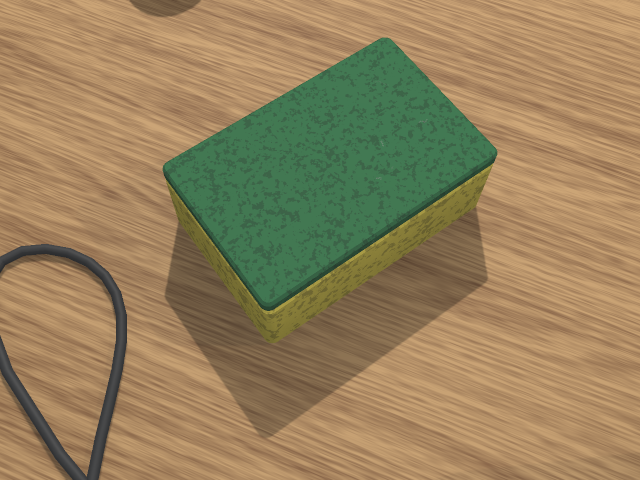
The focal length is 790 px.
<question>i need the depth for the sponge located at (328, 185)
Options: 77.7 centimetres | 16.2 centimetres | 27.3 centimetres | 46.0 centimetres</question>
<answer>27.3 centimetres</answer>
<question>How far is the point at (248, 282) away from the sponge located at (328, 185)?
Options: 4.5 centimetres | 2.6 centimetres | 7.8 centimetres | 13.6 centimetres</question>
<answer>4.5 centimetres</answer>
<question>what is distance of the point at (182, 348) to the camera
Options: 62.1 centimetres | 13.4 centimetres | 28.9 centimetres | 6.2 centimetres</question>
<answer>28.9 centimetres</answer>
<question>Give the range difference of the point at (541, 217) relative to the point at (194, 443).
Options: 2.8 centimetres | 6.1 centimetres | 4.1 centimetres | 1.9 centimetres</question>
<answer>4.1 centimetres</answer>
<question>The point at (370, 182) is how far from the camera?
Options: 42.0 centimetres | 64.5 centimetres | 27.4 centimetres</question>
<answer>27.4 centimetres</answer>
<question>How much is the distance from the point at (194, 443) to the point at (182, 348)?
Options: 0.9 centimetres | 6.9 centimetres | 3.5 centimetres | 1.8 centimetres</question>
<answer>3.5 centimetres</answer>
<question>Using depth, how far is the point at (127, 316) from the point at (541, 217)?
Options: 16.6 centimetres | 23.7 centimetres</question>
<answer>16.6 centimetres</answer>
